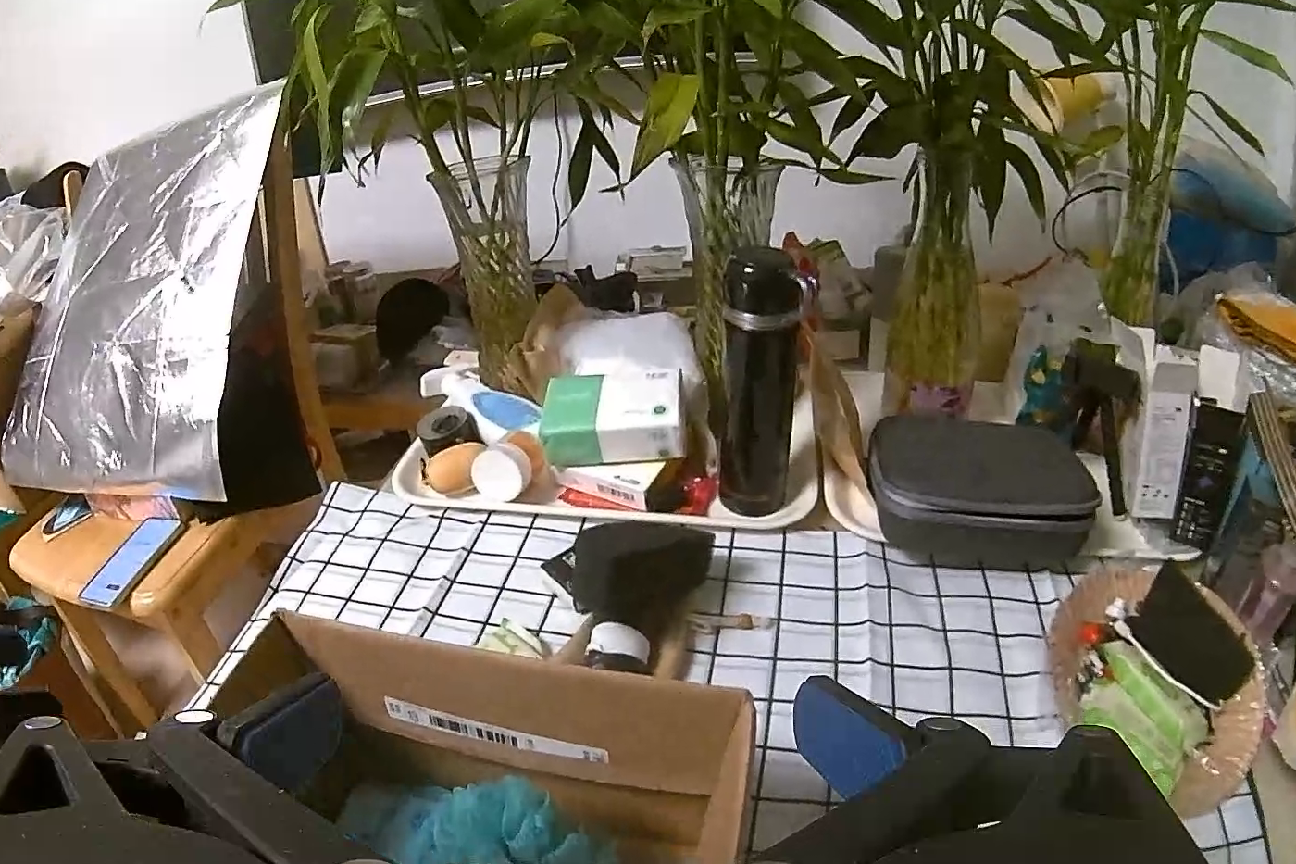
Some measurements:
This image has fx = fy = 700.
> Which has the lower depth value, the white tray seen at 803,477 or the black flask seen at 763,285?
The black flask, by the look of it.
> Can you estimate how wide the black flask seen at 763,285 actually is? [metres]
Roughly 0.059 metres.
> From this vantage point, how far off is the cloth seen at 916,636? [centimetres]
48.9 centimetres or so.
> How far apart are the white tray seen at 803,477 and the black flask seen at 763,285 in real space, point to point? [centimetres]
I get 22.0 centimetres.
